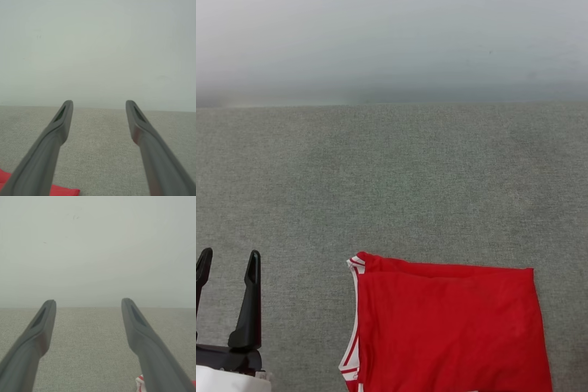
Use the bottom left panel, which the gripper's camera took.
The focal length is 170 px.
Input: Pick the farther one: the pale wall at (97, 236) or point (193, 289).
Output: point (193, 289)
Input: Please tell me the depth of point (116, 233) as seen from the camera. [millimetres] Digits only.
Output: 609
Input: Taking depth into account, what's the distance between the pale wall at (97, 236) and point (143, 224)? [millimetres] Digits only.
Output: 178
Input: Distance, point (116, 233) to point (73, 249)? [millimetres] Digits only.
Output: 169
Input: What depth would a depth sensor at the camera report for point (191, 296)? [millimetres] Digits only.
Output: 770
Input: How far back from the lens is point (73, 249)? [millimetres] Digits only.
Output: 612
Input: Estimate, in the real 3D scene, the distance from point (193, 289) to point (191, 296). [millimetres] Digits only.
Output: 38
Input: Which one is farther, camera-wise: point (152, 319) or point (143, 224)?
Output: point (143, 224)
